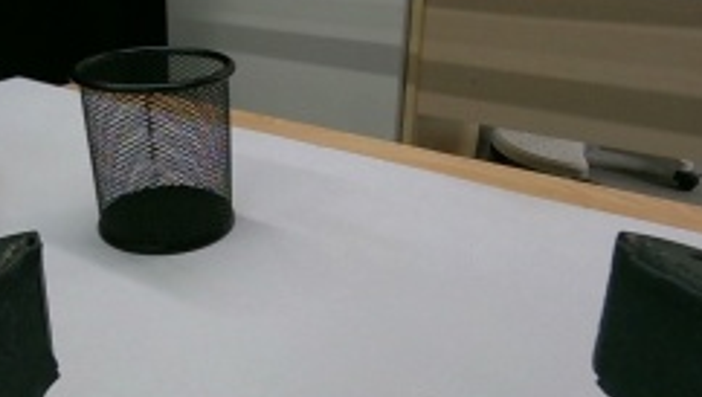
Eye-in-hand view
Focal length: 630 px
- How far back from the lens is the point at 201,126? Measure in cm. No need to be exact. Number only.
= 33
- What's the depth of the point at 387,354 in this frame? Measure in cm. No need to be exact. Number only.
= 28
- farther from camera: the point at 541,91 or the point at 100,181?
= point at 541,91
